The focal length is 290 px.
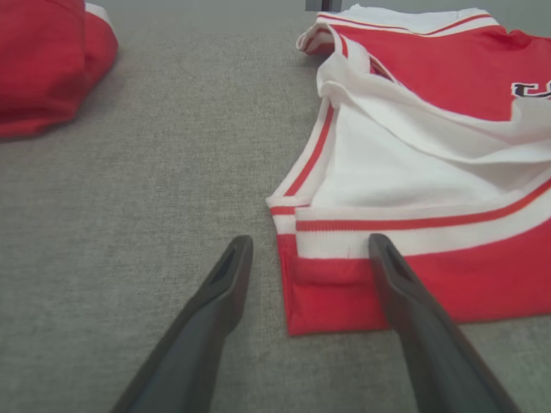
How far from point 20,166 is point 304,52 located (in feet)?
0.58

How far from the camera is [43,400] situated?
0.293 feet

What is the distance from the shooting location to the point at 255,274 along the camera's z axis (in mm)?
109

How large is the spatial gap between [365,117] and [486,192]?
0.210 feet

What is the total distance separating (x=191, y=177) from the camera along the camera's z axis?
13.7 cm

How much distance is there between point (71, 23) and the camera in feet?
0.48

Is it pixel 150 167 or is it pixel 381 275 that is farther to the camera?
pixel 150 167

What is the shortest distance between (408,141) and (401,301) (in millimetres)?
84

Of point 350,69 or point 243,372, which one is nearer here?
point 243,372

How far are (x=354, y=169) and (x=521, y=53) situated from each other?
21.6 centimetres

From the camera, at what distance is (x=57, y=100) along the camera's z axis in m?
0.15

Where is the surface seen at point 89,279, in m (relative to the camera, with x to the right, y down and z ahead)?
(-0.066, 0.026, 0.110)

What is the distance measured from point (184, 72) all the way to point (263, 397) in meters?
0.19

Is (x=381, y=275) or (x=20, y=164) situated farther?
(x=20, y=164)

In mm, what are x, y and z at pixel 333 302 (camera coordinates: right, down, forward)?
(21, 34, 101)

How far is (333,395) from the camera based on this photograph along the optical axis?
0.09 meters

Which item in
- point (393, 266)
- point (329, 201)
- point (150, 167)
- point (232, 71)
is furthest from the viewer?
point (232, 71)

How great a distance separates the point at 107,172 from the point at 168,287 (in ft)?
0.22

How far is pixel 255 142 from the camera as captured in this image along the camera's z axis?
5.91 inches

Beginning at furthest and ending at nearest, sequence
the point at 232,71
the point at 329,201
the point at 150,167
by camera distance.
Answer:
the point at 232,71, the point at 150,167, the point at 329,201

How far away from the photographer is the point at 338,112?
0.14 m

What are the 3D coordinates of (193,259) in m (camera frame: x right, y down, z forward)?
(-0.030, 0.020, 0.113)

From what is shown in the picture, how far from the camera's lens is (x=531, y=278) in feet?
0.34
